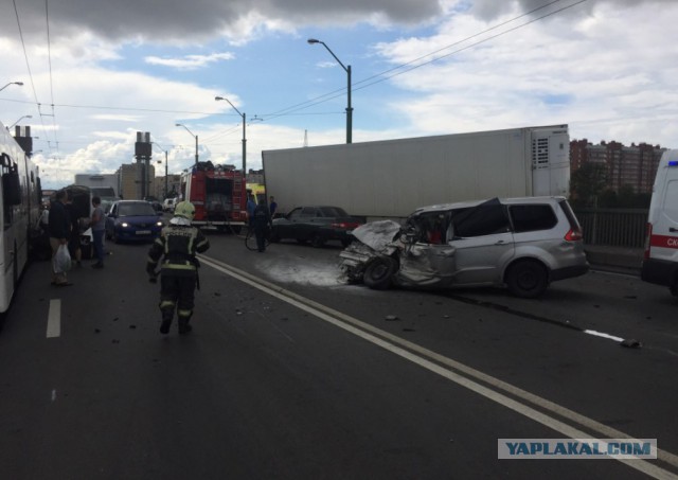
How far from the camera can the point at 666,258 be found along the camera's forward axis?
30.1 feet

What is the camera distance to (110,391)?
5176 millimetres

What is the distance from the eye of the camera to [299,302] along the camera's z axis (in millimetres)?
9625

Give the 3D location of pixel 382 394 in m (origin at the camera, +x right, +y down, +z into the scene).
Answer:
(0.38, 1.35, 5.07)

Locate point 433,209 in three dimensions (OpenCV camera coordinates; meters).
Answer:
(1.77, -0.57, 10.83)

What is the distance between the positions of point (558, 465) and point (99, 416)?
3.40 metres

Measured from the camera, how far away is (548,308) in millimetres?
9312

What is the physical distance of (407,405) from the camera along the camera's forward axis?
4.81 m

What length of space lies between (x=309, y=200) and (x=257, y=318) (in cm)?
1719

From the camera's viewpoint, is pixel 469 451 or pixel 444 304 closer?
pixel 469 451

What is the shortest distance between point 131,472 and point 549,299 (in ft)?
27.1

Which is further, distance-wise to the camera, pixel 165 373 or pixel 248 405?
pixel 165 373

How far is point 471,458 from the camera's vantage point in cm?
384

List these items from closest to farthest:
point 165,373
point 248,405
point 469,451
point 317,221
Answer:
point 469,451 < point 248,405 < point 165,373 < point 317,221

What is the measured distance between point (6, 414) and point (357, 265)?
25.1 feet

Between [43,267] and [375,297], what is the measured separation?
9099mm

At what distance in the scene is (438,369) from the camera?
584cm

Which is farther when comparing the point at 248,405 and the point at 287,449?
the point at 248,405

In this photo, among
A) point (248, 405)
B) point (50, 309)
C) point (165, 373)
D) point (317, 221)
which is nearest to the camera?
point (248, 405)

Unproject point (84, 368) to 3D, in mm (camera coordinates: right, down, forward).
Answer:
(-2588, 1302, 5906)

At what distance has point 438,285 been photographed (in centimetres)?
1062

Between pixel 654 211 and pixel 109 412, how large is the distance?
857 centimetres

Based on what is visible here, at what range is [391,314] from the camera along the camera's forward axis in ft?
28.9
